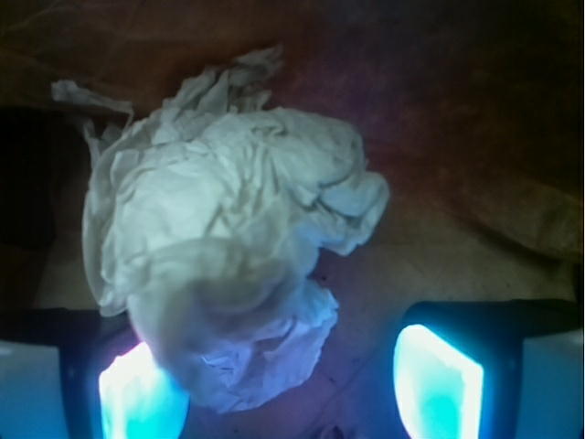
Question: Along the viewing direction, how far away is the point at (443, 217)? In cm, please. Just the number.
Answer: 8.5

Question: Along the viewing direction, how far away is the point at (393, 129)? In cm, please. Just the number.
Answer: 7.3

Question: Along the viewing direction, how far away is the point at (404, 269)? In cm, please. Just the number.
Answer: 8.4

